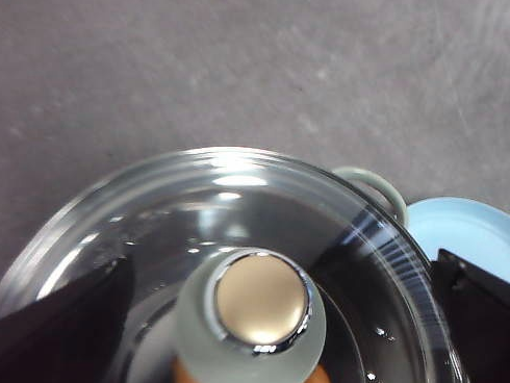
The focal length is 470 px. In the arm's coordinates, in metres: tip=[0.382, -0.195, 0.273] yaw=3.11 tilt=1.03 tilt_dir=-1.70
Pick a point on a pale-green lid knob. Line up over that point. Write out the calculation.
Pale-green lid knob: at (251, 322)
Where the gripper would land: (254, 350)
Error right in the picture ~ -0.002 m
Error up in the picture ~ 0.011 m
Picture right, in the arm's axes = (cos(yaw), sin(yaw)) = (cos(3.11), sin(3.11)) = (-1.000, 0.032)
Picture up, in the arm's axes = (-sin(yaw), cos(yaw)) = (-0.032, -1.000)
Move = error right * picture right + error up * picture up = -0.002 * (-1.000, 0.032) + 0.011 * (-0.032, -1.000) = (0.002, -0.011) m
Goal = tip + move = (0.382, -0.195) + (0.002, -0.011) = (0.384, -0.206) m
Length of the move = sqrt(0.002**2 + (-0.011)**2) = 0.011 m
Lined up before the move (within 0.02 m)? 0.011 < 0.02, so yes
